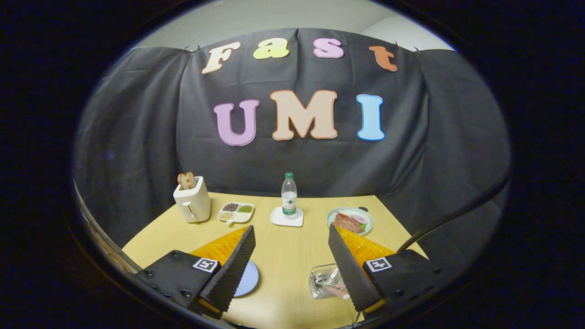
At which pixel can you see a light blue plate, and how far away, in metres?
(247, 278), 0.288 metres

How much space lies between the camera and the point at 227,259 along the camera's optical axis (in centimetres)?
7.6

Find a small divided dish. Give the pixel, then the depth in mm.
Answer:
(235, 212), 627 mm

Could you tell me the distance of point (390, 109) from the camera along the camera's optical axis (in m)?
0.663

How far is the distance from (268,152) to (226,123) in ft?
1.100

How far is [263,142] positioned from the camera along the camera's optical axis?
0.793m

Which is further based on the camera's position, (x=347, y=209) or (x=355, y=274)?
(x=347, y=209)

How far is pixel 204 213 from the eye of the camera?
55.0cm

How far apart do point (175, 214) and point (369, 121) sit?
3.918 feet

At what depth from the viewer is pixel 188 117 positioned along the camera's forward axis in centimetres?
77.7

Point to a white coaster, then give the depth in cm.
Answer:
[287,218], 60.1 cm

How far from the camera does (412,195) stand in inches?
28.29

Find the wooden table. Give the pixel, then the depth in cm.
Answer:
(283, 255), 40.4 cm

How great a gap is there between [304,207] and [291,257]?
32.6 cm

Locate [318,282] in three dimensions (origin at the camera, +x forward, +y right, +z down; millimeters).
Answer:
(292, 63, 348)

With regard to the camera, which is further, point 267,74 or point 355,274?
point 267,74

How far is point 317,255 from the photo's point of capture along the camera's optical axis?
1.316 feet

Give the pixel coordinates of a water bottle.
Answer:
[289, 194]

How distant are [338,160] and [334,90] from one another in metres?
0.439

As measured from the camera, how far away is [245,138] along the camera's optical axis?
2.606 feet

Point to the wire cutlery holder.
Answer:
(323,281)

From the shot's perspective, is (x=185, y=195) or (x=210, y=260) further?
(x=185, y=195)

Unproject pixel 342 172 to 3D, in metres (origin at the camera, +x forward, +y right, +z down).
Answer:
(0.810, 0.259, 0.015)
